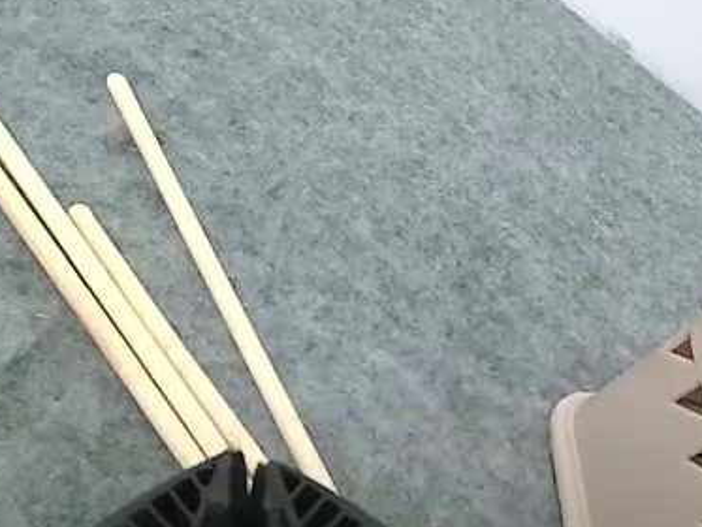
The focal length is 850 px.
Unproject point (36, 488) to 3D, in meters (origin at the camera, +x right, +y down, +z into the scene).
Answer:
(-0.066, 0.047, 0.173)

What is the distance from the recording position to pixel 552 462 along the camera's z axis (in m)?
0.244

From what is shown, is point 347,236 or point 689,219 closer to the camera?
point 347,236

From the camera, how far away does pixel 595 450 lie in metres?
0.235

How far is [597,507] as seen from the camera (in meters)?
0.227

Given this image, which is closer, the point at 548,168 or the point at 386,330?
the point at 386,330

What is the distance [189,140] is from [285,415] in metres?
0.092

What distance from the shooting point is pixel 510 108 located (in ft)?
1.121

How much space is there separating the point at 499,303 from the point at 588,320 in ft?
0.120

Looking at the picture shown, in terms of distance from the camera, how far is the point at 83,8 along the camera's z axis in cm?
26.3

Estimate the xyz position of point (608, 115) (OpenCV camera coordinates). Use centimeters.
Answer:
(11.0, -6.3, 37.4)

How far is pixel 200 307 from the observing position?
0.717 ft

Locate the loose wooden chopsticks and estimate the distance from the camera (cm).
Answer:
(78, 262), 20.6 cm

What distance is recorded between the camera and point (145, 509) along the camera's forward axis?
0.112 m

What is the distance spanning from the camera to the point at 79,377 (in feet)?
0.628

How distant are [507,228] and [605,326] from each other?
0.153 feet

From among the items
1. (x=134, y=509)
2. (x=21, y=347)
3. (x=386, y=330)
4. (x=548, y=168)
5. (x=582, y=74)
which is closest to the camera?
(x=134, y=509)

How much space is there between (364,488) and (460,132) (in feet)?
0.506
